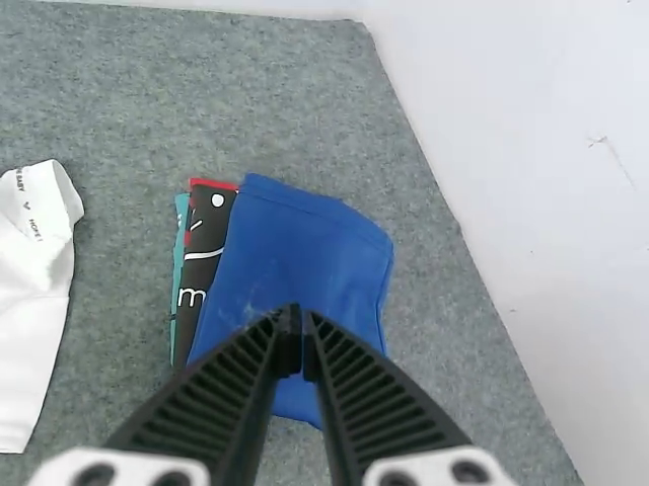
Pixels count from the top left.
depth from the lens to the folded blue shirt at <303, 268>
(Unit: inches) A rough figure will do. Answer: Close to 13 inches.
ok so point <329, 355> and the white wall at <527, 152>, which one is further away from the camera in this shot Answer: That's the white wall at <527, 152>.
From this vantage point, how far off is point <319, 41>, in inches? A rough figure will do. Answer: Somewhere near 22 inches.
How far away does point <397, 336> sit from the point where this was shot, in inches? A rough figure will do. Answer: About 18 inches from the camera.
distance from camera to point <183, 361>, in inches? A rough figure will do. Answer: 13 inches from the camera.
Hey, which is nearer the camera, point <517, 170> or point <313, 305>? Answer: Point <313, 305> is nearer.
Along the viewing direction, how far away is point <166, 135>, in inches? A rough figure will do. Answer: About 17 inches from the camera.
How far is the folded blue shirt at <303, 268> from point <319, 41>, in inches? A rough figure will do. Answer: Roughly 14 inches in a straight line.
